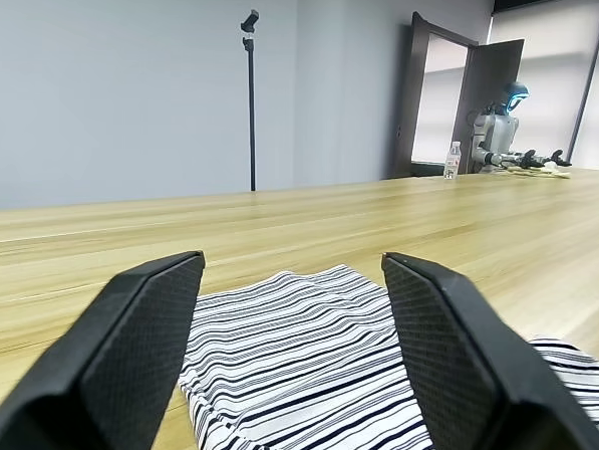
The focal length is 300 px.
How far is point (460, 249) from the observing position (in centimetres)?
54.5

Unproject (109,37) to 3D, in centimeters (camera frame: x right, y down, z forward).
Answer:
(-113.4, -111.6, 190.0)

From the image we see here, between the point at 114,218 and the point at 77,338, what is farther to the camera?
the point at 114,218

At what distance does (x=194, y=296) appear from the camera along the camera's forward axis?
0.092 metres

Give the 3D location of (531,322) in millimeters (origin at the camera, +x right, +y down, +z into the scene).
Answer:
(263, 111, 337)

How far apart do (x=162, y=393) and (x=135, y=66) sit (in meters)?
2.404

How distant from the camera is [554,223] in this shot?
74.4 cm

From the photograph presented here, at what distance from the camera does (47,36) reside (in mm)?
1746

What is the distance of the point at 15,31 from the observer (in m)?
1.668

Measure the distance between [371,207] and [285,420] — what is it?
2.264 ft

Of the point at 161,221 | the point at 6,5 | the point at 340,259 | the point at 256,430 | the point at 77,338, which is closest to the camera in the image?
the point at 77,338

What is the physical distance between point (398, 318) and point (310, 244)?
468 millimetres

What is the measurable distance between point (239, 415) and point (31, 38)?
237.0 centimetres

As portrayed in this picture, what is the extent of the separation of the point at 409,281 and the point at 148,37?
2468 millimetres

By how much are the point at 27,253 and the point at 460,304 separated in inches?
23.92

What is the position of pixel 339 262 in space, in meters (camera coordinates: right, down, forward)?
(0.064, 0.061, 0.483)

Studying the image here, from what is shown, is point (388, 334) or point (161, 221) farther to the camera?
point (161, 221)

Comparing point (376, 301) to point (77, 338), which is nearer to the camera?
point (77, 338)

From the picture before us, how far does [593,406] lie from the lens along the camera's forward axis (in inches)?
8.87

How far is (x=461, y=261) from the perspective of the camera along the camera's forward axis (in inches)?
19.18

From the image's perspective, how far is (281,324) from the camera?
12.27 inches

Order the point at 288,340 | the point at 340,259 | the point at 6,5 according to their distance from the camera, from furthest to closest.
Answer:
the point at 6,5 → the point at 340,259 → the point at 288,340

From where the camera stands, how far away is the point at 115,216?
672 millimetres
